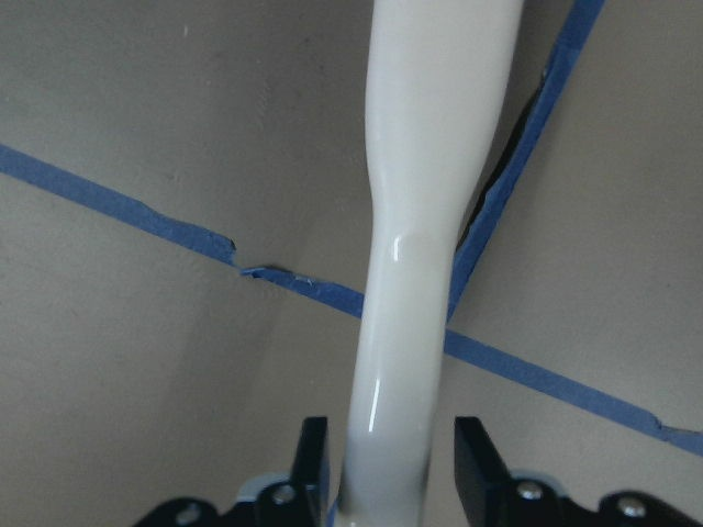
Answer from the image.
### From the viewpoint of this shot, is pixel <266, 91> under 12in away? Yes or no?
yes

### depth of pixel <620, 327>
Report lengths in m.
about 0.206m

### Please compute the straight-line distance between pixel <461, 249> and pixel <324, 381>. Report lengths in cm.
about 7.8cm

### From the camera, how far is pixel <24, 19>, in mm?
about 179mm

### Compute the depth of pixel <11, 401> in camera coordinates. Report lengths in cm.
about 21.2cm

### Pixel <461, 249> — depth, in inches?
about 7.8in

